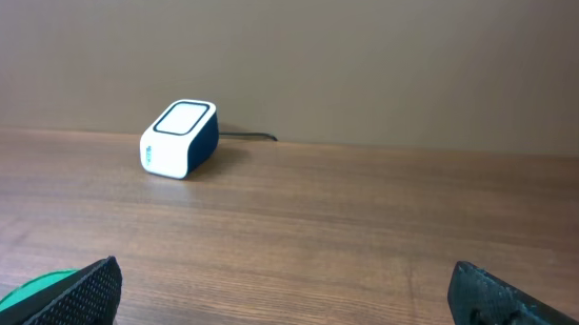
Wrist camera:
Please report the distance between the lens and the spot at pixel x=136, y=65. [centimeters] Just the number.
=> 61.9
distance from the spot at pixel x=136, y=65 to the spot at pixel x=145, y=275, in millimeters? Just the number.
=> 422
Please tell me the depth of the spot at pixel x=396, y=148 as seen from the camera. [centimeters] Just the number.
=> 60.9
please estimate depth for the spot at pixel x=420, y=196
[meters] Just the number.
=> 0.477
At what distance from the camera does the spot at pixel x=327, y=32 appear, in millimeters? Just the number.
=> 543
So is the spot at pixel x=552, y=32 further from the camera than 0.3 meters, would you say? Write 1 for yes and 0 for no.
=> 1
